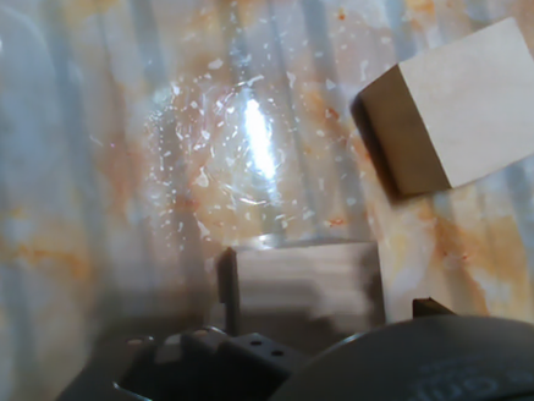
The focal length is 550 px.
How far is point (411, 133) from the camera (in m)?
0.25
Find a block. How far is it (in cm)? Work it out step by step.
Pixel: (460, 106)
Edges: (434, 49), (488, 174)
Size in pixels = √((488 - 434)² + (174 - 49)²) = 136 px
Real size ≈ 5.8 cm
Distance = focal length × real size / size in pixels = 550 × 5.8 / 136 = 23.5 cm
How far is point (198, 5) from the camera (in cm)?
29.6
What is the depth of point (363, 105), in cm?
29.7
